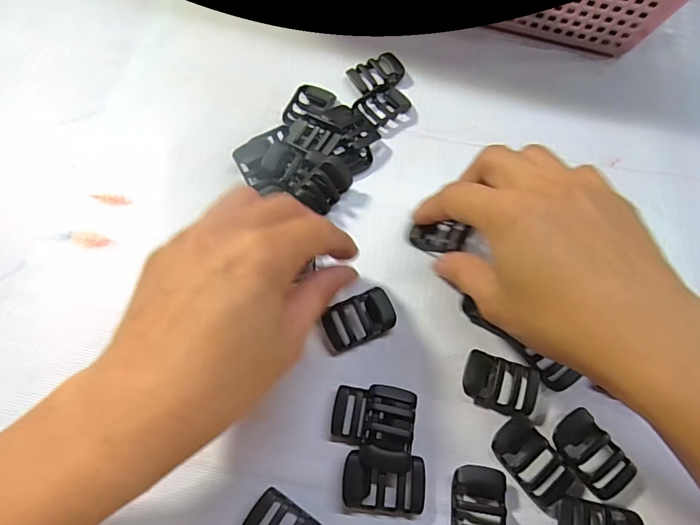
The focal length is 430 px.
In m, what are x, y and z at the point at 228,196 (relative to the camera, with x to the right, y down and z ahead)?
(-0.055, -0.030, 0.193)

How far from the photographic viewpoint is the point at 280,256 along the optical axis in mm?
160

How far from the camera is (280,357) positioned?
0.169m

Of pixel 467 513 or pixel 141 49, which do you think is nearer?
pixel 467 513

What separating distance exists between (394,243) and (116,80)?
224 mm

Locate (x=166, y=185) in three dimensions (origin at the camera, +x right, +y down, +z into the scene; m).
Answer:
(-0.115, -0.049, 0.267)

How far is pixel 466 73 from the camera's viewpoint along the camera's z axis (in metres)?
0.319

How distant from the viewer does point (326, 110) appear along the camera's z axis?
28.5cm

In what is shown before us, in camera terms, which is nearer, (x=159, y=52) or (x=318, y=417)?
(x=318, y=417)

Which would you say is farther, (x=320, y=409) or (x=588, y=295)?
(x=320, y=409)

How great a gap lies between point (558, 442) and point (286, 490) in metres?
0.134

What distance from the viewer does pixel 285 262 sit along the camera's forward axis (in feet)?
0.533

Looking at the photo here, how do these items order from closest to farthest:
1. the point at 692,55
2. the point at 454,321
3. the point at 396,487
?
1. the point at 396,487
2. the point at 454,321
3. the point at 692,55

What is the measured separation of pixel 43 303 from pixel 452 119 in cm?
27.8

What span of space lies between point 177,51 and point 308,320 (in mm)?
241

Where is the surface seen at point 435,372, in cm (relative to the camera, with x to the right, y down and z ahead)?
(4.5, 5.8, 22.9)

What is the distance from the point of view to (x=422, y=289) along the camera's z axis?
0.247 metres

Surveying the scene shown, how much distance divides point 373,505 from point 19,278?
0.221 m

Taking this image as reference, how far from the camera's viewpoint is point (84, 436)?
0.439 ft

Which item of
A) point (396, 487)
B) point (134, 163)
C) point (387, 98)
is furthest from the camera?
point (387, 98)

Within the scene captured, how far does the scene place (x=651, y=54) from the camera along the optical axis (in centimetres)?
33.3

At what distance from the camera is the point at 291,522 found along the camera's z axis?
0.623ft

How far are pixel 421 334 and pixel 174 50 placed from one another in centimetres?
26.4
